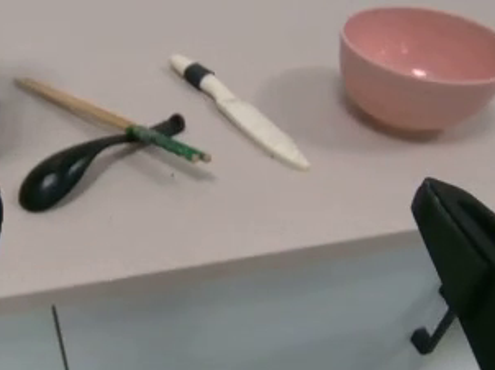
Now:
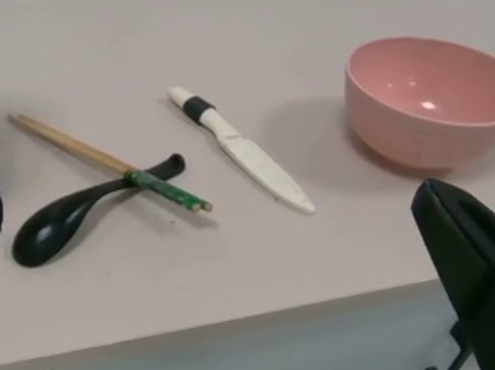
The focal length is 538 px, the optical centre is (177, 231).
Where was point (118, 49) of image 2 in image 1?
[121, 21]
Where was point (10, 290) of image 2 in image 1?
[16, 233]
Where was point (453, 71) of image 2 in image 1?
[444, 39]
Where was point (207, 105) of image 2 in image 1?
[206, 71]
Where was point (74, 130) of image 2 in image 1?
[78, 92]
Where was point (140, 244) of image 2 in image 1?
[140, 193]
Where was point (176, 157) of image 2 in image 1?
[176, 117]
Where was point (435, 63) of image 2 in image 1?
[427, 32]
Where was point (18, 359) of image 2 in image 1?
[24, 291]
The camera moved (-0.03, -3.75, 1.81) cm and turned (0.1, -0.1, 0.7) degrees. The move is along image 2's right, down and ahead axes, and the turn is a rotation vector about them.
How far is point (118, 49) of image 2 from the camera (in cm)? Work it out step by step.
Match in image 1: (121, 21)
Lens distortion: small
With the camera's turn undone = (121, 21) rotated by (-0.1, 0.1, -0.7) degrees = (119, 23)
Parallax in y = 23 - 49 = -26 px
Pixels from centre = 23 - 231 = -208 px
Depth = (focal length * move down - pixels from centre * move ahead) / parallax = (538 * (-3.75) - (-208) * 1.81) / (-26) = (-2017.5 - (-376.48)) / (-26) = -1641.02 / (-26) = 63.1 cm
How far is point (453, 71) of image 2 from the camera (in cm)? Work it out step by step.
Match in image 1: (444, 39)
Lens distortion: small
With the camera's turn undone = (444, 39) rotated by (-0.1, 0.1, -0.7) degrees = (443, 37)
Parallax in y = 37 - 71 = -34 px
Pixels from centre = 37 - 231 = -194 px
Depth = (focal length * move down - pixels from centre * move ahead) / parallax = (538 * (-3.75) - (-194) * 1.81) / (-34) = (-2017.5 - (-351.14)) / (-34) = -1666.36 / (-34) = 49.0 cm
